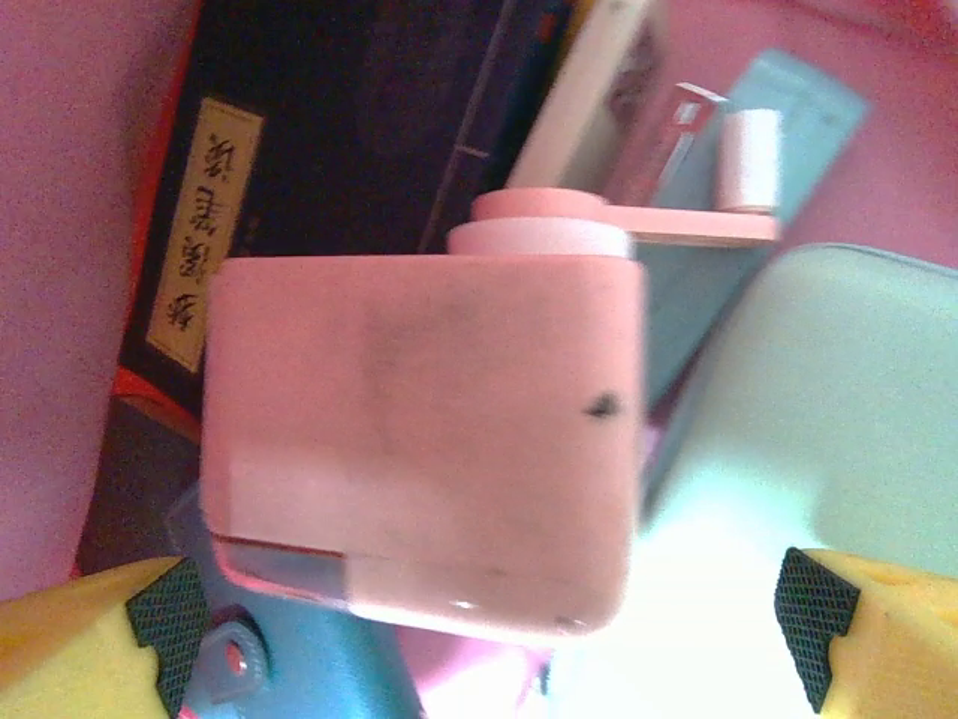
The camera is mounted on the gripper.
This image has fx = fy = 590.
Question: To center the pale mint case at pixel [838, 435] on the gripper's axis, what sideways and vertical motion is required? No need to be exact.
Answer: Right by 0.07 m / up by 0.01 m

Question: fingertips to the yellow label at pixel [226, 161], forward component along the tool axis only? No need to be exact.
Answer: Approximately 0.14 m

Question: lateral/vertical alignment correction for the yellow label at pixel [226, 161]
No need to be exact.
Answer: Left by 0.09 m / up by 0.05 m

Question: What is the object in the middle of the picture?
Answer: It looks like a small hand-cranked pencil sharpener with a boxy body.

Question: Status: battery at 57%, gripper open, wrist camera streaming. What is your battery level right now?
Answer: 57%

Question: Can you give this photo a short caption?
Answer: A boxy gadget with a crank handle sits above a jumble of cases and boxes, between two gripper fingers.

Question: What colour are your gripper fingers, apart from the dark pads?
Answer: They are yellow.

